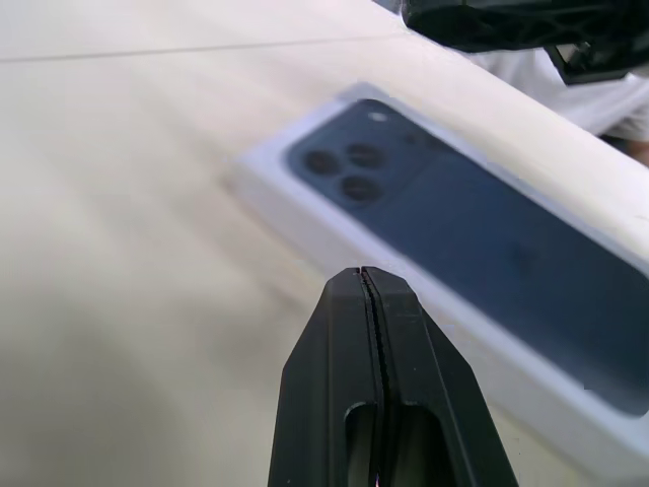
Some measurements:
Pick the nearer of the spot at (407, 128) and the spot at (409, 300). Answer in a sentence.
Of the spot at (409, 300) and the spot at (407, 128), the one nearer the lens is the spot at (409, 300).
Give the depth of the spot at (327, 156) relative to the camera. No need to be exact. Answer in a sentence.
Seen from the camera, the spot at (327, 156) lies at a depth of 15 centimeters.
How far from the camera would you say the spot at (397, 303) is? No need to be exact. Answer in a sentence.
The distance from the camera to the spot at (397, 303) is 7 centimeters.
Find the distance between the spot at (613, 28) and the camera. No need to be exact. Answer in a sentence.
From the viewpoint of this photo, the spot at (613, 28) is 14 centimeters away.
